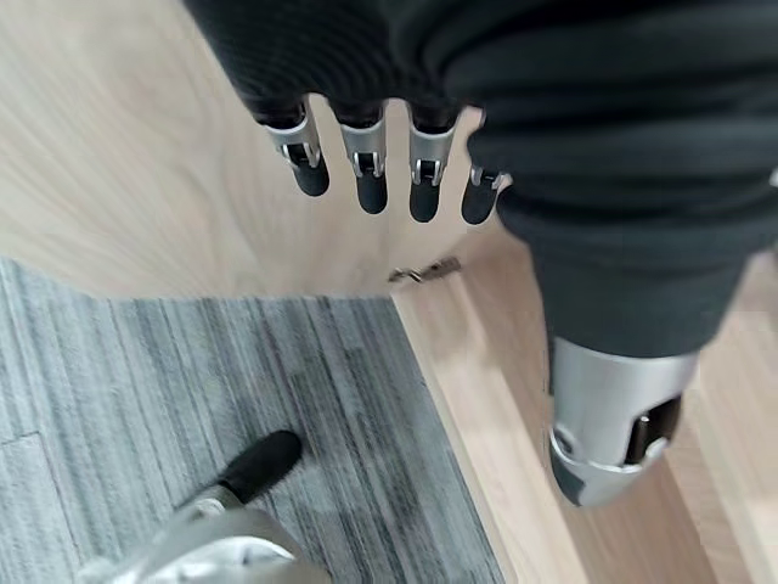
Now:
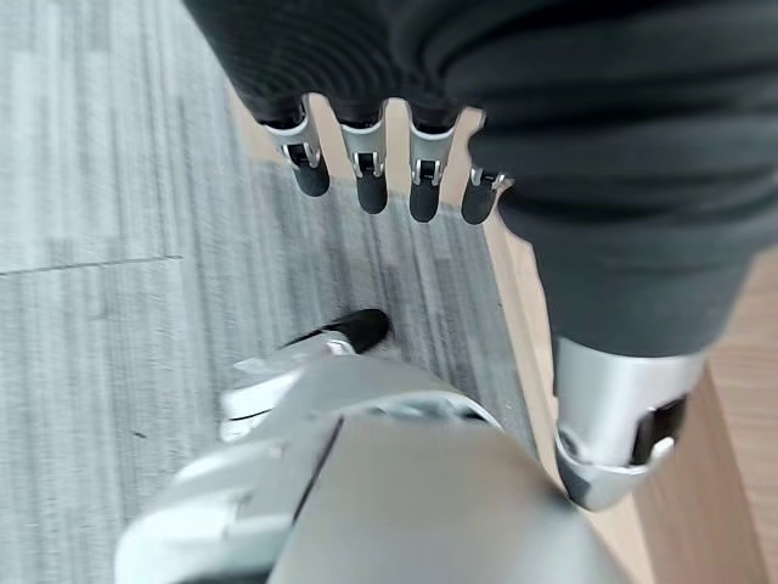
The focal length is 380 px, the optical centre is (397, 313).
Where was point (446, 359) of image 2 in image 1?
[373, 461]
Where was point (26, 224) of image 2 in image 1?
out of view
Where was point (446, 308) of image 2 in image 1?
[366, 404]
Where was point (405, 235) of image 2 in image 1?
[308, 333]
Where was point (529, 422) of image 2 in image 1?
[474, 506]
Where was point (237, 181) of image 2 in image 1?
[92, 321]
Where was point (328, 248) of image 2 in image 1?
[218, 373]
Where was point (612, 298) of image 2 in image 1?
on the gripper
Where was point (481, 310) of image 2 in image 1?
[405, 396]
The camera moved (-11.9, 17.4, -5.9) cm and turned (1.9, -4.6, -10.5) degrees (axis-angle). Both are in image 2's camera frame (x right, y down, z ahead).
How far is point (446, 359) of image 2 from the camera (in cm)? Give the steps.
In image 1: (373, 461)
Lens distortion: small
Without the rotation = (373, 461) rotated by (-1.9, 4.6, 10.5) degrees = (375, 471)
Parallax in y = 471 - 359 = 112 px
Pixels from centre = 471 - 313 = 158 px
Depth = (focal length * move down - pixels from centre * move ahead) / parallax = (380 * 17.4 - 158 * (-5.9)) / 112 = (6612 - (-932.2)) / 112 = 7544.2 / 112 = 67.4 cm
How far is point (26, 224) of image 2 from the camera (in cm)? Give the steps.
In image 1: out of view, so can't triangulate
Depth ~ 54.8 cm
